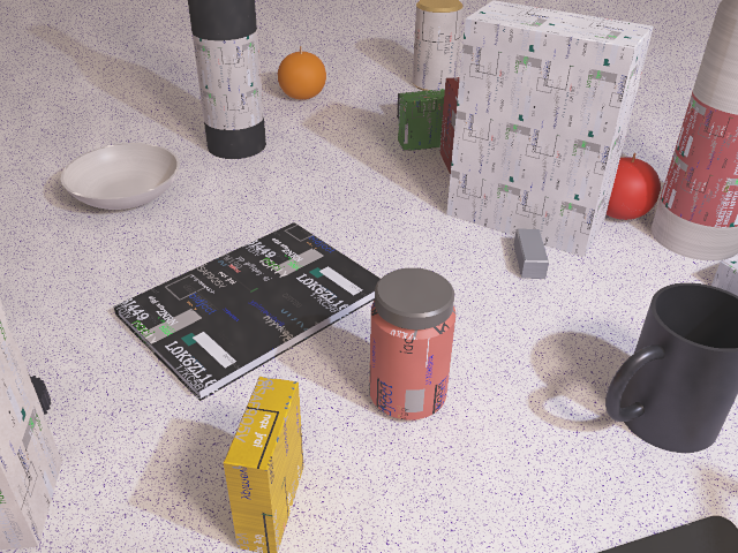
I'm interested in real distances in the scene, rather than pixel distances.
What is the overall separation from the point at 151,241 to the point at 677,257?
1.780ft

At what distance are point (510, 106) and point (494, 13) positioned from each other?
8.8 centimetres

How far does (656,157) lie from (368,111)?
0.39m

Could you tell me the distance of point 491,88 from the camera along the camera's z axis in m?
0.69

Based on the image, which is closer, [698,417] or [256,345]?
[698,417]

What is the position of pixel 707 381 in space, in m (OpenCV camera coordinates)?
(0.229, 0.071, 0.493)

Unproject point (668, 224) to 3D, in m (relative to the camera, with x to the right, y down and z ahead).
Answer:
(0.303, -0.053, 0.738)

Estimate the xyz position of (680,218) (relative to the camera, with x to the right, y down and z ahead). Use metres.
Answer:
(0.309, -0.058, 0.722)

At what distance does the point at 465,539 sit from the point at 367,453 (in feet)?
0.31

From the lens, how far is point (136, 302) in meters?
0.65

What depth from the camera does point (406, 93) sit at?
89.3cm

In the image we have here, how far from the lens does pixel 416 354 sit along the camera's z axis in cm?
50.8

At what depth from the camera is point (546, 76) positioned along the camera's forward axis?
655 mm

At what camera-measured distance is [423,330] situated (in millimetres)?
501

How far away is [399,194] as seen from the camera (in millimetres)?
830

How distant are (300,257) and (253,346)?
13.3cm

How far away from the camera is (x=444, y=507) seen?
495 mm

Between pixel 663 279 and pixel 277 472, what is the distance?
453 mm

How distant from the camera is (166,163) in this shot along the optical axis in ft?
2.76
